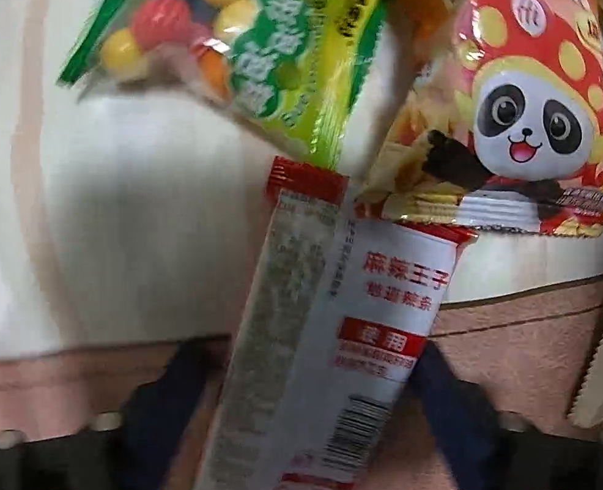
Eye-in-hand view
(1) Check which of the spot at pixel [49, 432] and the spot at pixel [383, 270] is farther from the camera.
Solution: the spot at pixel [49, 432]
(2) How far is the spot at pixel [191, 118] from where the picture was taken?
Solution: approximately 4.1 inches
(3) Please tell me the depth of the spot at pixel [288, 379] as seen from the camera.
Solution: approximately 3.9 inches
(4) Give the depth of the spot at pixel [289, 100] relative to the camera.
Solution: approximately 3.6 inches
